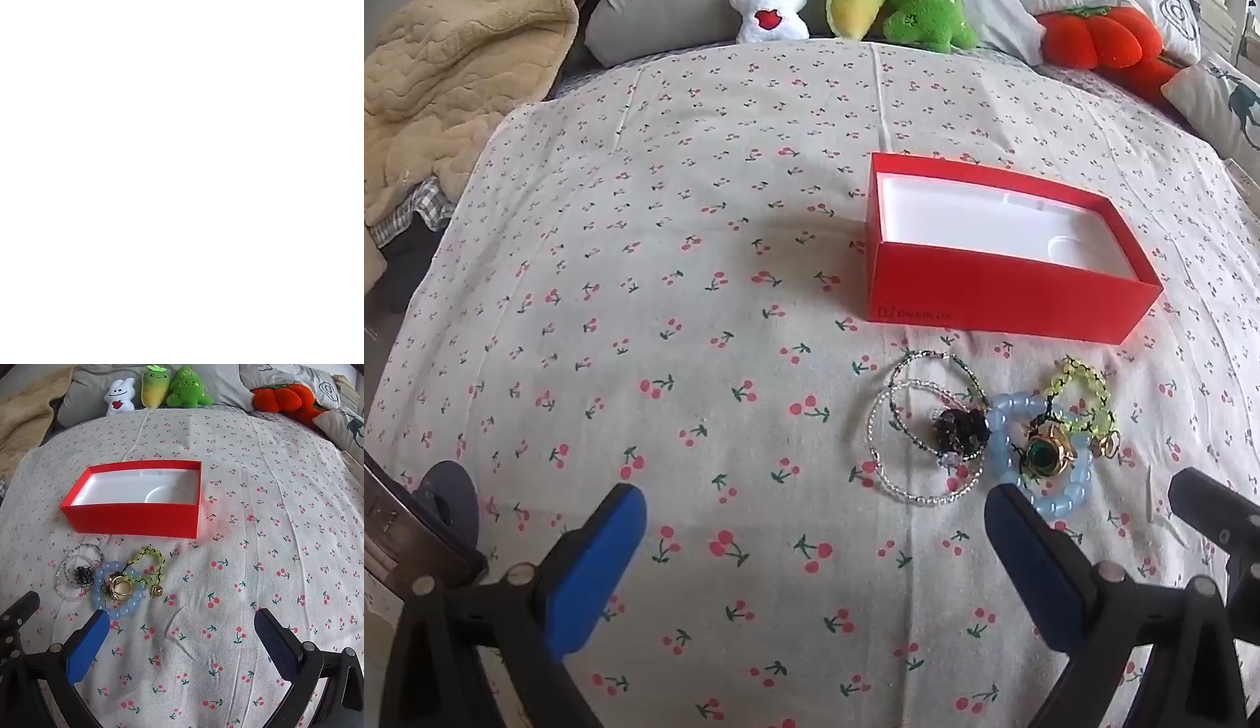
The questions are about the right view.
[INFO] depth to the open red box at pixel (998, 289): 19 cm
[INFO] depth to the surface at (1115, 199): 30 cm
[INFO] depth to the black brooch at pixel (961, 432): 18 cm
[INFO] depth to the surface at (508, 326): 23 cm
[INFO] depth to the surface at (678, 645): 13 cm
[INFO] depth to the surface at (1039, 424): 18 cm
